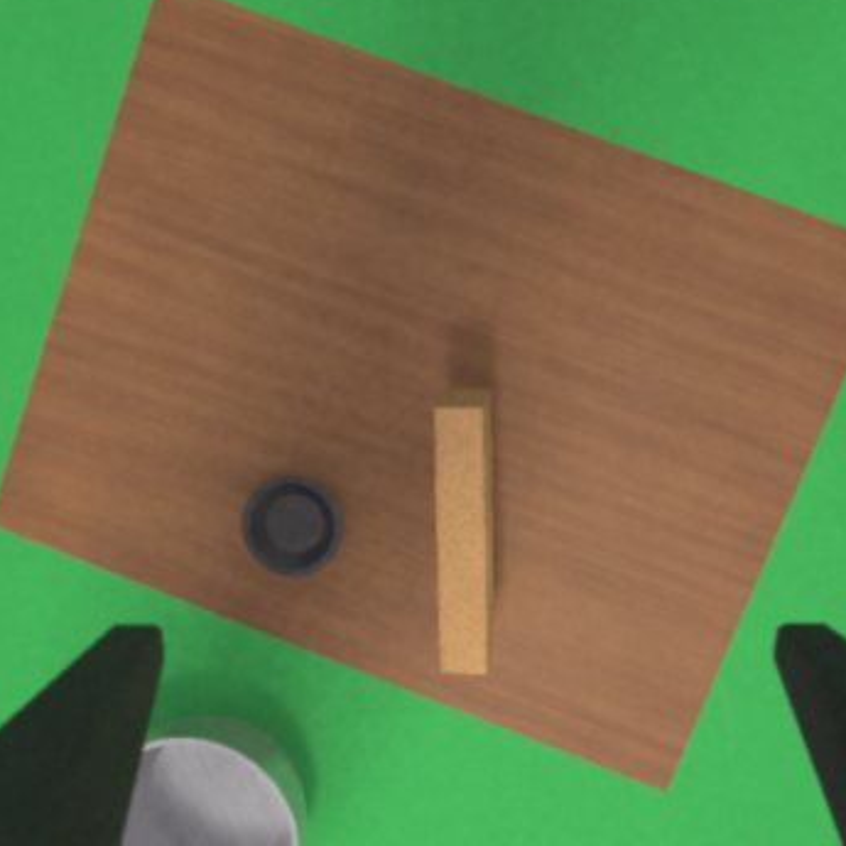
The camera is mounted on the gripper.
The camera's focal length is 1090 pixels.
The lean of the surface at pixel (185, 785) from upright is 90 deg.
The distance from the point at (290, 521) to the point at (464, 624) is 0.126 meters.
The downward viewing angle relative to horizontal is 80 deg.
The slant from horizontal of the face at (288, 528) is 0 deg.
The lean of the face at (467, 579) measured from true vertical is 90 deg.
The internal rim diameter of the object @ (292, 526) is 0.045 meters.
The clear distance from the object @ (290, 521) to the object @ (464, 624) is 0.054 meters.
